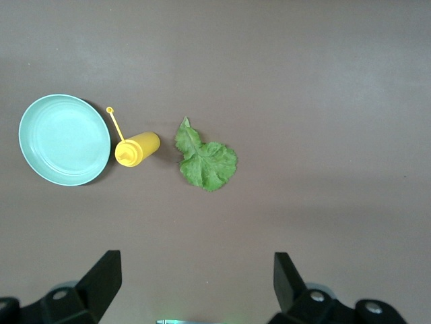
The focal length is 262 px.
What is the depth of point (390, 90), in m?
0.544
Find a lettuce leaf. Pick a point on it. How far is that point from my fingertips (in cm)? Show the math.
Where the fingertips would meet: at (200, 258), depth ≈ 16.4 cm
Lettuce leaf: at (205, 163), depth ≈ 57.5 cm
Forward = object depth - fingertip depth = 57.5 - 16.4 = 41.1 cm
Right of the fingertips ≈ -1.5 cm
Down from the fingertips ≈ -6.1 cm
Distance = √(forward² + right² + down²) = √(41.1² + (-1.5)² + (-6.1)²) = 41.6 cm
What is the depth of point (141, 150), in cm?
44.6
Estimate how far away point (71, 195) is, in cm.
60.8
